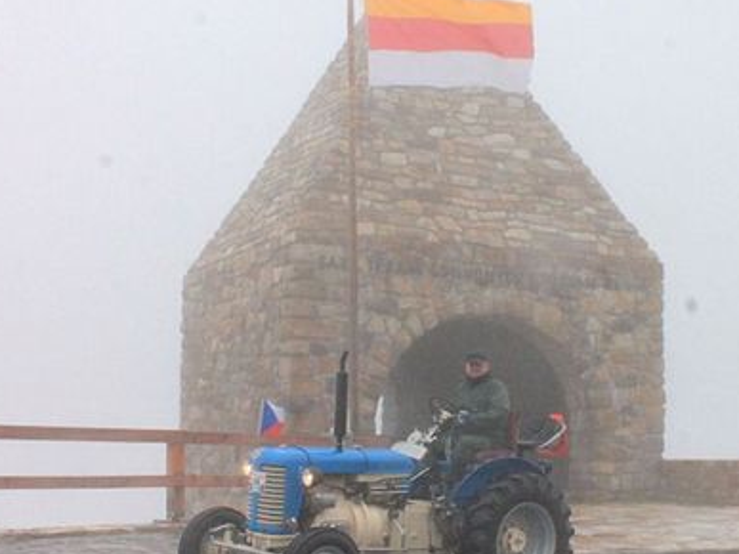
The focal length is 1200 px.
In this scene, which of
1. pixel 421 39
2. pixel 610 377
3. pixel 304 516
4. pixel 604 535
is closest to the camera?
pixel 304 516

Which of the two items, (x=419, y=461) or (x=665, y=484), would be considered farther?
(x=665, y=484)

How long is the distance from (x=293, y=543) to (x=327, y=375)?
8937 mm

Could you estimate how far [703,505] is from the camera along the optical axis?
17.3m

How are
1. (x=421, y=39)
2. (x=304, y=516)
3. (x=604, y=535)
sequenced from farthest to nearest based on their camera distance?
(x=421, y=39)
(x=604, y=535)
(x=304, y=516)

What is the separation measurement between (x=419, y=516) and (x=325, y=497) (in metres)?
0.73

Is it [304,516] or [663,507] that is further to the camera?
[663,507]

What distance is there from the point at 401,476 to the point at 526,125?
1190 cm

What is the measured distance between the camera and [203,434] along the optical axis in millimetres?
12232

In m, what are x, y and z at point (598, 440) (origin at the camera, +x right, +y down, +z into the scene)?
(3.42, 2.43, 17.67)

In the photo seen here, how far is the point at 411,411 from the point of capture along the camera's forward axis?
20798mm

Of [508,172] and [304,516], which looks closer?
[304,516]

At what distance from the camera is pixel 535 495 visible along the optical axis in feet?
26.2

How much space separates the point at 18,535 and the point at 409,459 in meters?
4.30

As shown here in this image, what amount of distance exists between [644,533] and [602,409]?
546 cm

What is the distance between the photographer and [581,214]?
60.9 ft

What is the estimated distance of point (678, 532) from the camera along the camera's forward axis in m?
12.7

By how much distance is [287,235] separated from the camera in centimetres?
1625

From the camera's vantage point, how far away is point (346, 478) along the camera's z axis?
308 inches

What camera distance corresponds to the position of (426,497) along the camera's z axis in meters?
8.08

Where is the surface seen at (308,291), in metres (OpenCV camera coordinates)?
(-0.81, 0.19, 15.93)

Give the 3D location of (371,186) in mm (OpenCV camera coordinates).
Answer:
(30, -1282, 17014)

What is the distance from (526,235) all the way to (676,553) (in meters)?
7.60
